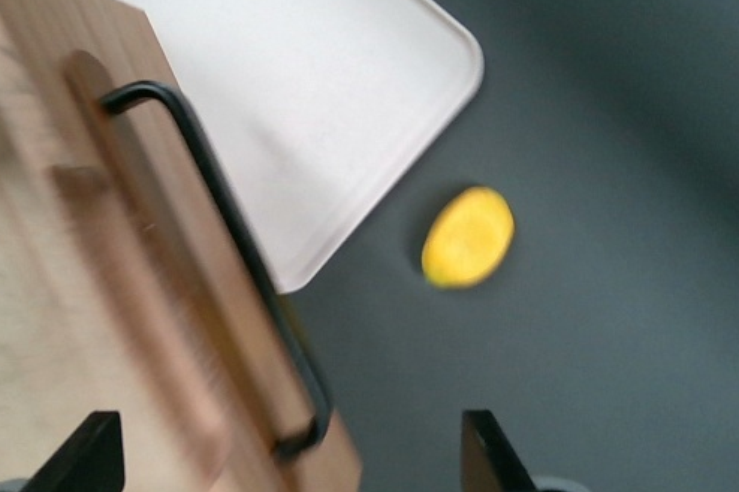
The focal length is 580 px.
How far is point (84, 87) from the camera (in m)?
0.228
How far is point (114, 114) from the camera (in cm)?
23.7
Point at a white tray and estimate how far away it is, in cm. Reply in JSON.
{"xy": [320, 69], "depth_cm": 46.9}
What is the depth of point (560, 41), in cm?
43.7
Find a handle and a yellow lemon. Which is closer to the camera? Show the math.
Handle: at (117, 102), depth ≈ 23.1 cm
Yellow lemon: at (470, 237), depth ≈ 43.7 cm
Depths: 23.1 < 43.7
Closer: handle
